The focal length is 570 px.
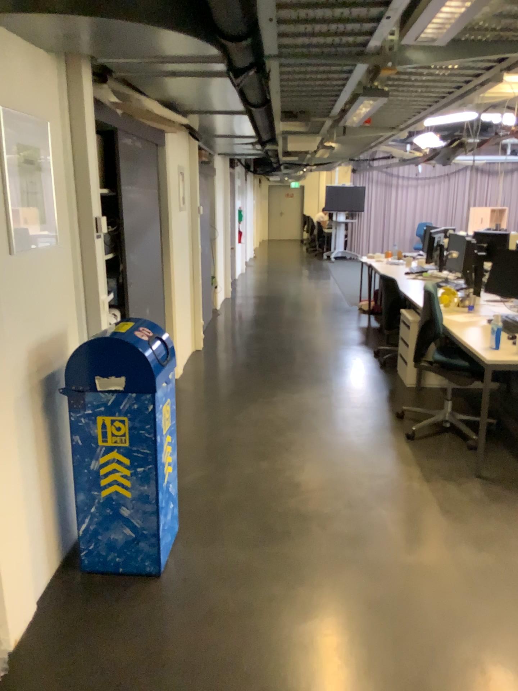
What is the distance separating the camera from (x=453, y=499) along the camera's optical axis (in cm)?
312

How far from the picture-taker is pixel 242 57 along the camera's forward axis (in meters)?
2.13

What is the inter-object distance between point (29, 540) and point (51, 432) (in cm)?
47

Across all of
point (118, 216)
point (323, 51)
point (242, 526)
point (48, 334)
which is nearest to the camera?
point (323, 51)

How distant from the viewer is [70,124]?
2.54 meters

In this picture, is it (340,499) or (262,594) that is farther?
(340,499)

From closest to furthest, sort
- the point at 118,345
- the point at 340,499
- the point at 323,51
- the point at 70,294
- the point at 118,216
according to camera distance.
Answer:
the point at 323,51, the point at 118,345, the point at 70,294, the point at 340,499, the point at 118,216

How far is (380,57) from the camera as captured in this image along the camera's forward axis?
6.60 feet

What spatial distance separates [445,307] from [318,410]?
121 cm

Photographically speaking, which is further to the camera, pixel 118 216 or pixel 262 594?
pixel 118 216

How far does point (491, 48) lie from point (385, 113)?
1.51 m

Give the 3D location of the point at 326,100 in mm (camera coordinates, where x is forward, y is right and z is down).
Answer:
(2934, 353, -1225)

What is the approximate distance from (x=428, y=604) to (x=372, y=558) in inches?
13.5

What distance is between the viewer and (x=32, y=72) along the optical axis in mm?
2189

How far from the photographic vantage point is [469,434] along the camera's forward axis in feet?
12.2

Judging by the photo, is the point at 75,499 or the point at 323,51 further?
the point at 75,499

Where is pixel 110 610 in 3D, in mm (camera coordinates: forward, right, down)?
(2277, -589, 1087)

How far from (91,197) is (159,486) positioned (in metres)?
1.36

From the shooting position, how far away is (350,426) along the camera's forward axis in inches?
161

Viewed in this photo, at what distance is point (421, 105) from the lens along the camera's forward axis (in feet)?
10.6

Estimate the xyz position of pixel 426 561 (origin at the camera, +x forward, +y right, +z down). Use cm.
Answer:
(259, 77, 102)

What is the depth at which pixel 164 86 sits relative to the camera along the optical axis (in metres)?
3.12

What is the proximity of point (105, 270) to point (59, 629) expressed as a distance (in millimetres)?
1634
